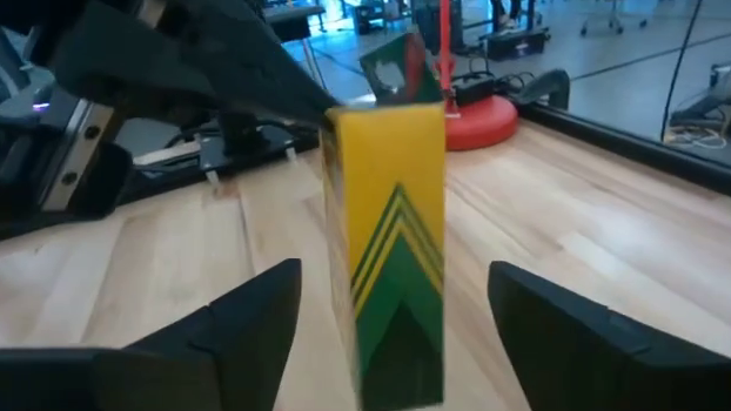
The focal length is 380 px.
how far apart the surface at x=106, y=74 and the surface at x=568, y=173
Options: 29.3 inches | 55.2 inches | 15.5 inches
15.5 inches

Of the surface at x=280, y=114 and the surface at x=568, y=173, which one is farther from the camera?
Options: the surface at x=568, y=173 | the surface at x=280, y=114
the surface at x=568, y=173

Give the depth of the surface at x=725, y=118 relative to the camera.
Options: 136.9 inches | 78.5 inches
78.5 inches

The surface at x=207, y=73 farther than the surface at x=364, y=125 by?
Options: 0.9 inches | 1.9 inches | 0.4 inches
0.9 inches

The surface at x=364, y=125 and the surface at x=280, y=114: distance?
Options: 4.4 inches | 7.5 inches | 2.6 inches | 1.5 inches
1.5 inches

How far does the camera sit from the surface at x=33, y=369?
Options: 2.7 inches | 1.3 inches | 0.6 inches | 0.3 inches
1.3 inches

